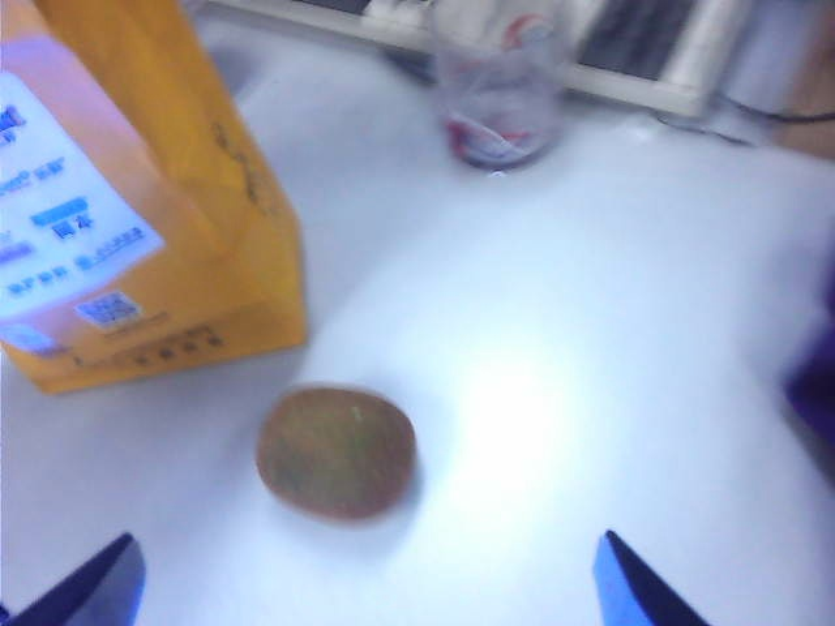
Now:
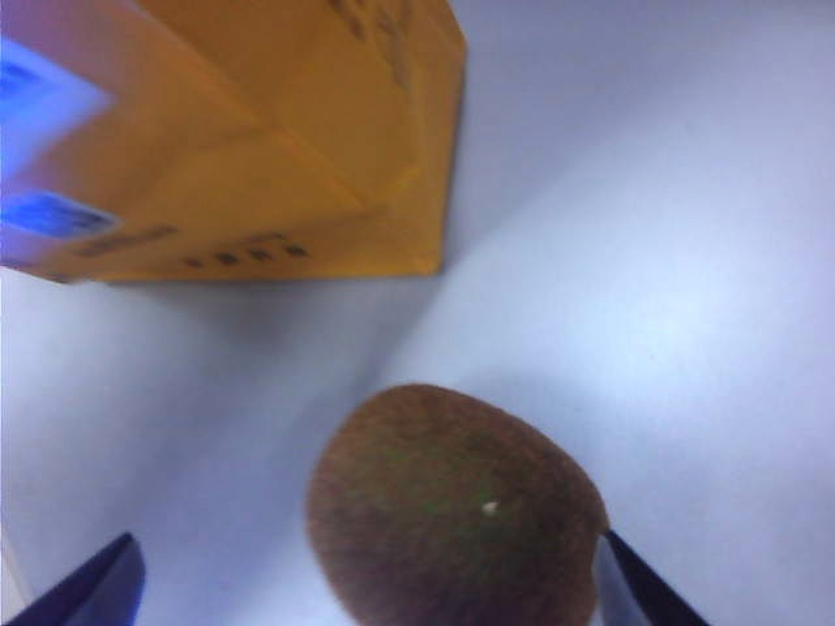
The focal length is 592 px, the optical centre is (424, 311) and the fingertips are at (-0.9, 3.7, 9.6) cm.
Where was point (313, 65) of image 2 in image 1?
[250, 229]
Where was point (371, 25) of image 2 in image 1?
[268, 212]
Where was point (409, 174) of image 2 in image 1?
[287, 281]
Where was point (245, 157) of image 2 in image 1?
[217, 271]
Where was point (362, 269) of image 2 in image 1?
[256, 348]
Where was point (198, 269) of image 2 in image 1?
[145, 364]
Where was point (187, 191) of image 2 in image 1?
[184, 290]
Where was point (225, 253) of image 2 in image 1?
[166, 349]
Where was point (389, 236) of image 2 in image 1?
[276, 320]
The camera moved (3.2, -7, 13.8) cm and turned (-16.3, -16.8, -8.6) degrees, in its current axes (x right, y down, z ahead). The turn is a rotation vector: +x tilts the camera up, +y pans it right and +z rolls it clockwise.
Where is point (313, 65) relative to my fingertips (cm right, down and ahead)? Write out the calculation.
In image 1: (250, 229)
Lens distortion: small
Corrected for the turn = (250, 229) rotated by (16.3, 16.8, 8.6) degrees = (450, 38)
Parallax in x = 450 - 313 = 137 px
Pixels from centre = 450 - 424 = 26 px
Depth = (focal length × move right - pixels from centre × move ahead) / parallax = (592 × 3.2 - 26 × 13.8) / 137 = (1894.4 - 358.8) / 137 = 1535.6 / 137 = 11.2 cm
Right of the camera = (x - centre x) × depth / focal length = (313 - 424) × 11.2 / 592 = -2.1 cm
Down from the camera = (y - centre y) × depth / focal length = (65 - 311) × 11.2 / 592 = -4.7 cm
Offset = (right, down, depth) - fingertips = (-2.1, -4.7, 11.2) - (-0.9, 3.7, 9.6) = (-1.2, -8.4, 1.6) cm
Between the fingers? no
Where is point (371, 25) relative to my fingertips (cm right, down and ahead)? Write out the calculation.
In image 1: (268, 212)
Lens distortion: small
Corrected for the turn = (268, 212) rotated by (16.3, 16.8, 8.6) degrees = (470, 19)
Parallax in x = 470 - 371 = 99 px
Pixels from centre = 470 - 424 = 46 px
Depth = (focal length × move right - pixels from centre × move ahead) / parallax = (592 × 3.2 - 46 × 13.8) / 99 = (1894.4 - 634.8) / 99 = 1259.6 / 99 = 12.7 cm
Right of the camera = (x - centre x) × depth / focal length = (371 - 424) × 12.7 / 592 = -1.1 cm
Down from the camera = (y - centre y) × depth / focal length = (25 - 311) × 12.7 / 592 = -6.1 cm
Offset = (right, down, depth) - fingertips = (-1.1, -6.1, 12.7) - (-0.9, 3.7, 9.6) = (-0.2, -9.8, 3.1) cm
Between the fingers? no
